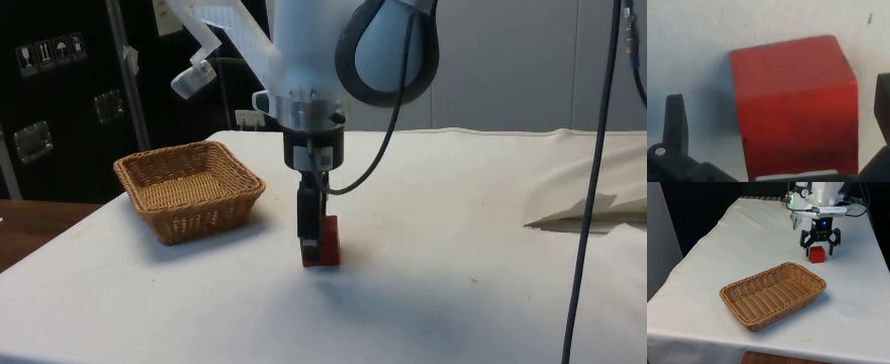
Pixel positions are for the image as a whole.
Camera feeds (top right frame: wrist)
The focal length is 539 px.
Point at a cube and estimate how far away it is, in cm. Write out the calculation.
Pixel: (795, 107)
Opposite edges: (736, 116), (858, 102)
Size in the image = √((858 − 736)² + (116 − 102)²) = 123 px
Real size ≈ 4.9 cm
Depth = focal length × real size / size in the image = 539 × 4.9 / 123 = 21.5 cm
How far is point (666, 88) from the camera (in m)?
0.28
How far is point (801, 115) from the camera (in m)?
0.22
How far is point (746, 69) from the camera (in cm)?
23.9
